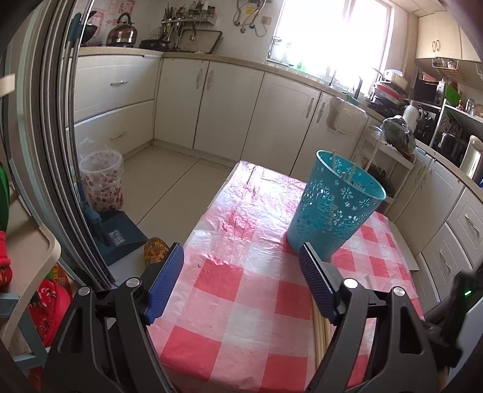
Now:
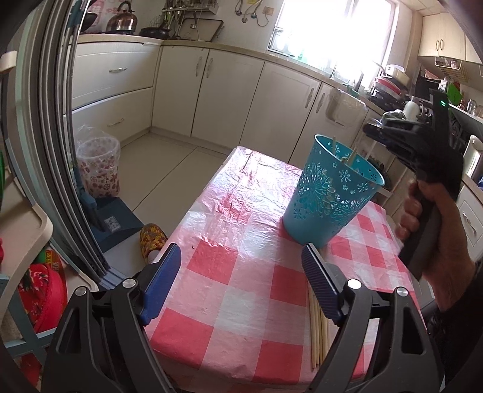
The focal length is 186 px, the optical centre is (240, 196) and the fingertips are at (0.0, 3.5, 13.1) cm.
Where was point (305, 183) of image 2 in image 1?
[308, 200]
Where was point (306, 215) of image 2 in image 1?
[309, 231]
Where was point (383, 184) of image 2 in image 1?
[384, 197]
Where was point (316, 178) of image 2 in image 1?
[318, 195]
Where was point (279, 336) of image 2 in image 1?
[284, 349]
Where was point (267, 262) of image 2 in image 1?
[272, 278]
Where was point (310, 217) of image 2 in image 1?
[313, 233]
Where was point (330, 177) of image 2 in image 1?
[332, 194]
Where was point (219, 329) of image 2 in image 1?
[226, 344]
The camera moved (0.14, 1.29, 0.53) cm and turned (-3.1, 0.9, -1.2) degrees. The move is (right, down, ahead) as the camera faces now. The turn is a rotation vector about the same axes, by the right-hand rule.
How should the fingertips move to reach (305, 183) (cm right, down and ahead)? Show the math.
Match in image 1: (308, 200)
Lens distortion: small
With the camera's turn undone = (308, 200) rotated by (3.1, -0.9, 1.2) degrees = (305, 191)
Shift in y = 191 - 183 = 8 px, too small to triangulate
Depth ≈ 26.6 cm
Right of the camera ≈ 9.8 cm
Down from the camera ≈ -2.0 cm
From the fingertips = (right, down, depth) - fingertips = (9.8, -2.0, 26.6) - (0.0, 3.5, 13.1) = (9.8, -5.5, 13.5) cm
Between the fingers? no
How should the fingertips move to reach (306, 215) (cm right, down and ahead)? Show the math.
Match in image 1: (309, 231)
Lens distortion: small
With the camera's turn undone = (309, 231) rotated by (3.1, -0.9, 1.2) degrees = (304, 222)
Shift in y = 222 - 215 = 7 px, too small to triangulate
Depth ≈ 27.2 cm
Right of the camera ≈ 10.1 cm
Down from the camera ≈ 2.8 cm
From the fingertips = (right, down, depth) - fingertips = (10.1, 2.8, 27.2) - (0.0, 3.5, 13.1) = (10.1, -0.7, 14.1) cm
Between the fingers? no
